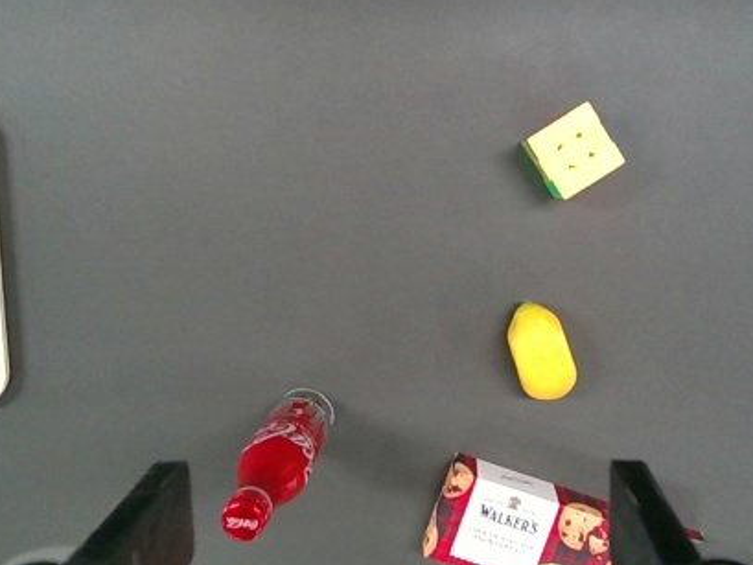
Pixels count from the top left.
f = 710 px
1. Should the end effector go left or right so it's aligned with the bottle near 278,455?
left
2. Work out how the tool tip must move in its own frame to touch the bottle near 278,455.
Left by 108 millimetres, down by 156 millimetres and forward by 343 millimetres
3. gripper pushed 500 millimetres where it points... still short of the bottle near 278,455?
Nope
